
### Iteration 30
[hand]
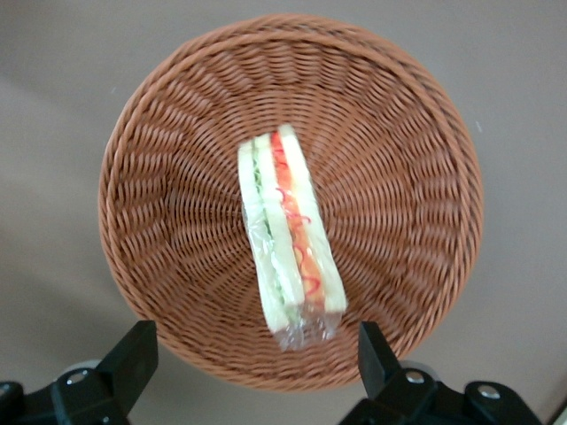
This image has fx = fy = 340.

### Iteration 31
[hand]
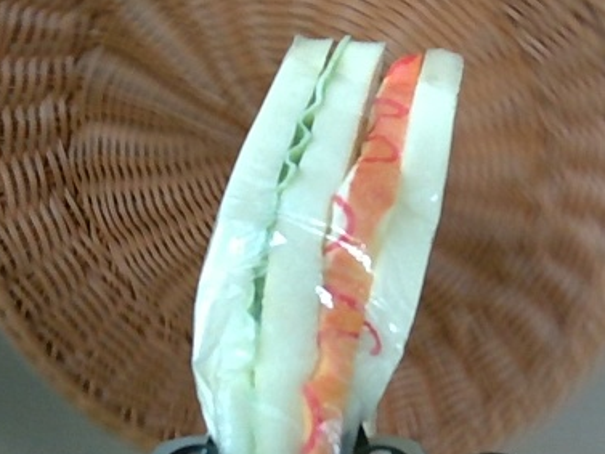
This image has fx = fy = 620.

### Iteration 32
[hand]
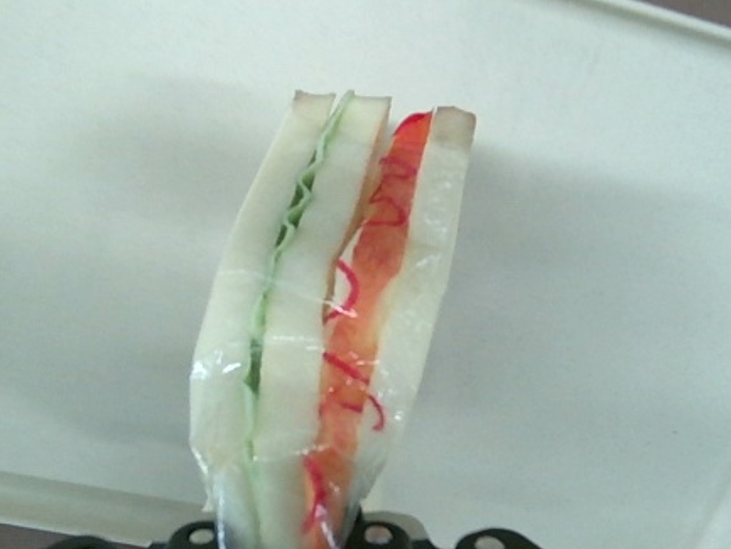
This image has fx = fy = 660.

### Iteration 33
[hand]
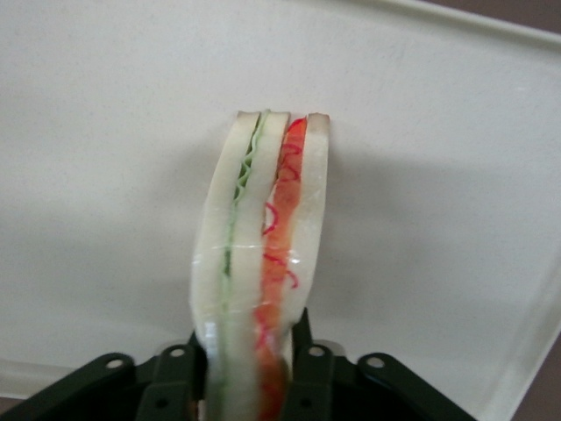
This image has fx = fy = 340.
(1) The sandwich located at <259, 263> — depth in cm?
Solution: 12.5
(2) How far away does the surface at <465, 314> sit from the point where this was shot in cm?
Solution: 22.0
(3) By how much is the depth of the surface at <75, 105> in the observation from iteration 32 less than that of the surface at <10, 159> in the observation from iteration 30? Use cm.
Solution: 8.0
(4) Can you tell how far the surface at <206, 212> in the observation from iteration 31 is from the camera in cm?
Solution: 30.2
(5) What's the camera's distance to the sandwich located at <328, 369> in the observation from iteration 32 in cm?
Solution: 12.0
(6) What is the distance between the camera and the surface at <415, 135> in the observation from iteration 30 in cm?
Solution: 26.3
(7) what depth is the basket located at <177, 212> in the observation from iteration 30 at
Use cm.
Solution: 30.3
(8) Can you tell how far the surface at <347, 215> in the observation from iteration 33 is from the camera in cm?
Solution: 19.5
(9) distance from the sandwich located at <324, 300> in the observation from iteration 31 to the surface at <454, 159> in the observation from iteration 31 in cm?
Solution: 16.8
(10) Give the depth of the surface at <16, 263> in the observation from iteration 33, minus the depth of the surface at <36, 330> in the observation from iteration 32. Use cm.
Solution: -6.1
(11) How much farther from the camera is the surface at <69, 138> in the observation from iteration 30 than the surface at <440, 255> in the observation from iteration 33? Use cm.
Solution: 9.9
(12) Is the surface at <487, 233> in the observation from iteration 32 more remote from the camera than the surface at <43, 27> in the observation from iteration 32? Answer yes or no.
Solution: yes
